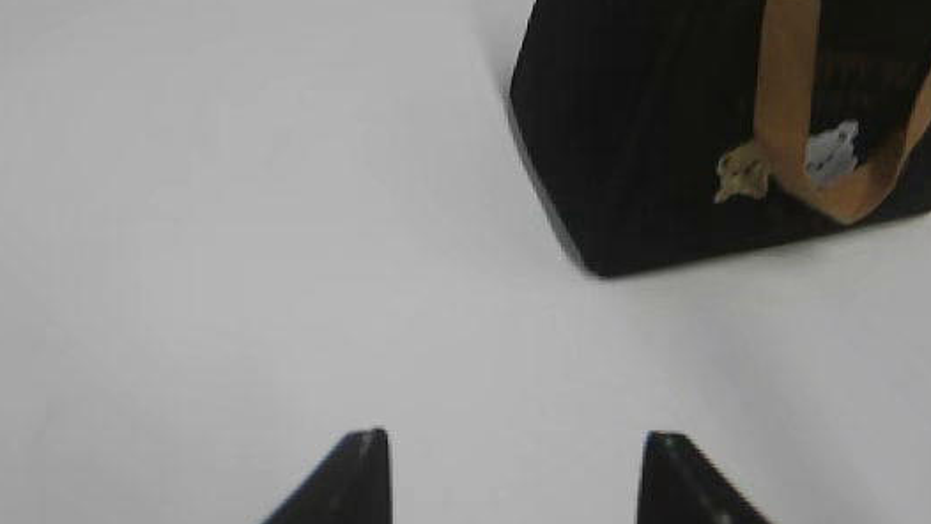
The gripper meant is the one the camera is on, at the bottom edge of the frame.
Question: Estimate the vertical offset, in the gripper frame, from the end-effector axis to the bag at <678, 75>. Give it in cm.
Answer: up 3.0cm

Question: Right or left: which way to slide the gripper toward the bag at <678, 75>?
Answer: right

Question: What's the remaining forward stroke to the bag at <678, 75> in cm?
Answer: 19.4cm

